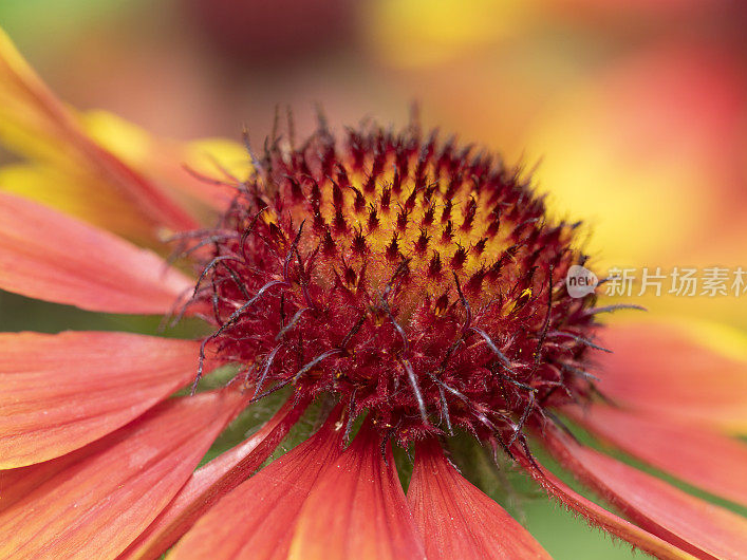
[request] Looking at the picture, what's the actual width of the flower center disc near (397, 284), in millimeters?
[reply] Something like 26 mm.
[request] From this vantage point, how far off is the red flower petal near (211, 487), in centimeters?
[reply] Close to 7.6 cm.
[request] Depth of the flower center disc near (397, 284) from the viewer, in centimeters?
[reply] About 7.9 cm from the camera.
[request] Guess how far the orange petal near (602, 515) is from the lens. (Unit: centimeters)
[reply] About 7.3 cm.
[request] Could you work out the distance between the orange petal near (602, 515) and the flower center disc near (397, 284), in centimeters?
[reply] Somewhere around 1.9 cm.
